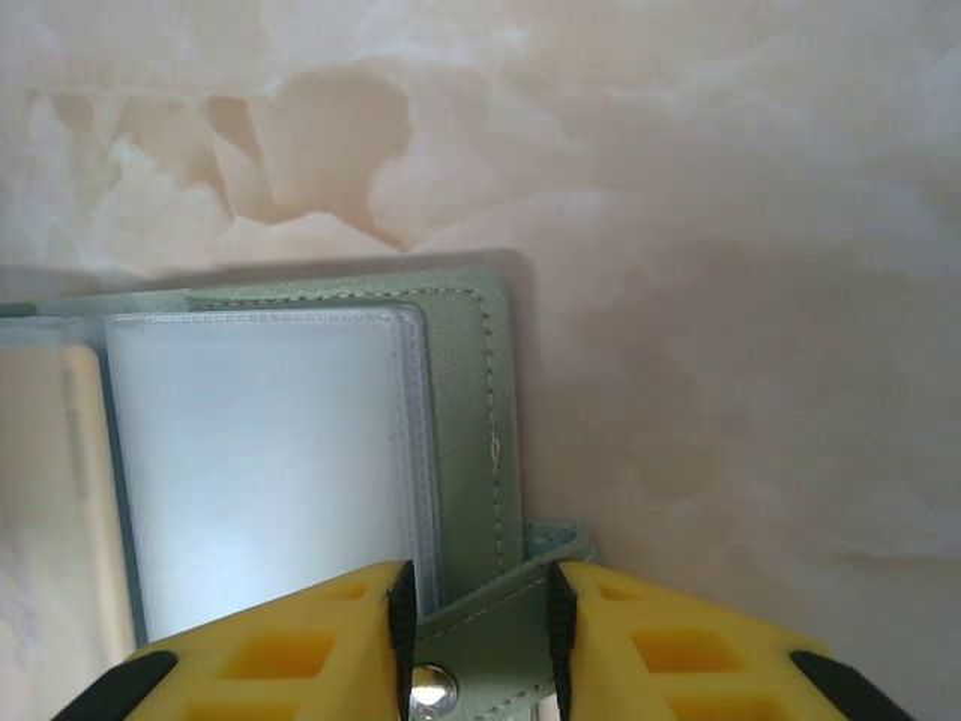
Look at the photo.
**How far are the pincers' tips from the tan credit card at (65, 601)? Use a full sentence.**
The separation between the fingertips and the tan credit card at (65, 601) measures 9 cm.

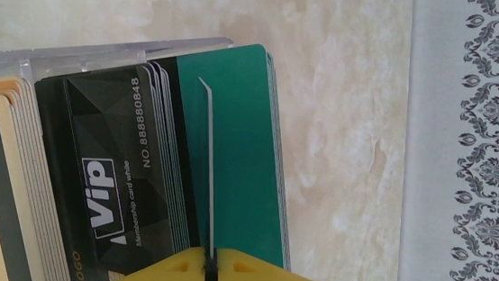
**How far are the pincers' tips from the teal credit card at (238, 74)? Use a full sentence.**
The separation between the fingertips and the teal credit card at (238, 74) measures 6 cm.

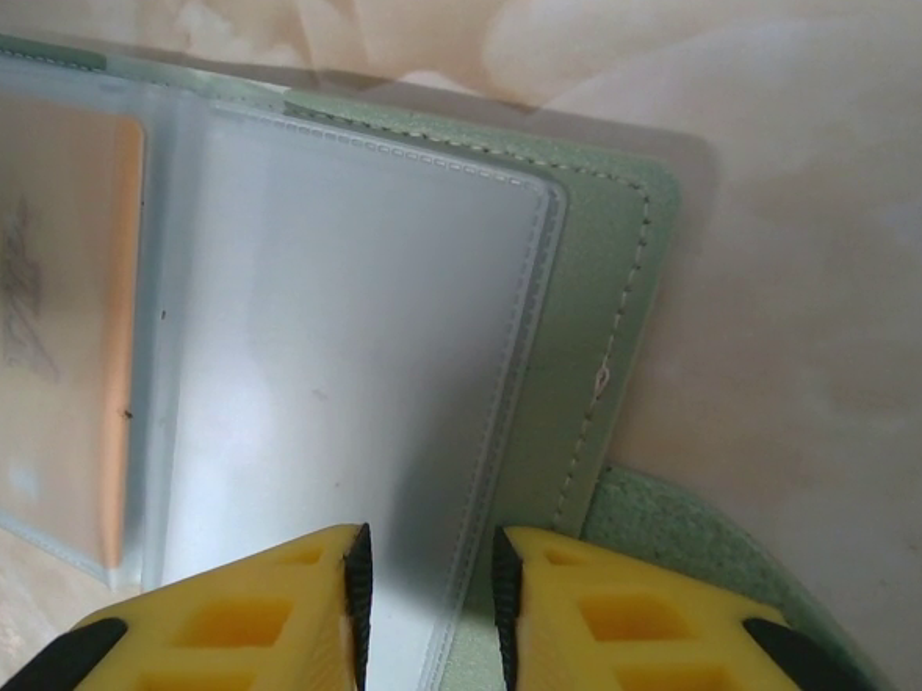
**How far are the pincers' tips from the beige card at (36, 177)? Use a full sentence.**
The separation between the fingertips and the beige card at (36, 177) measures 10 cm.

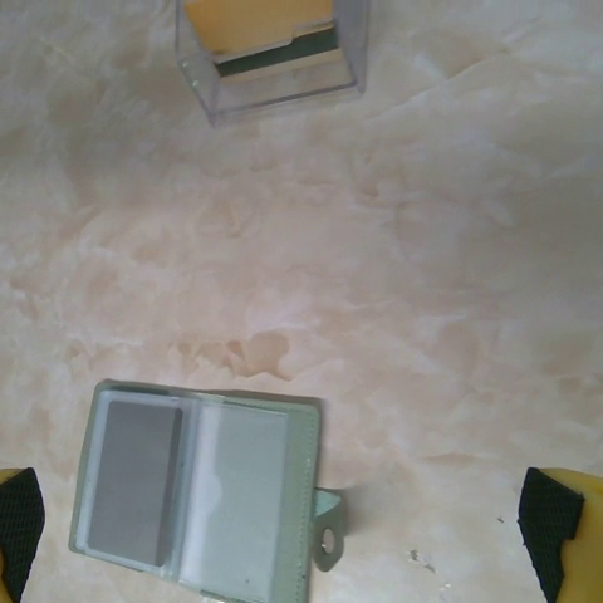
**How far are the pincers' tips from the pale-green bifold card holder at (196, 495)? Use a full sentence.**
The separation between the fingertips and the pale-green bifold card holder at (196, 495) measures 20 cm.

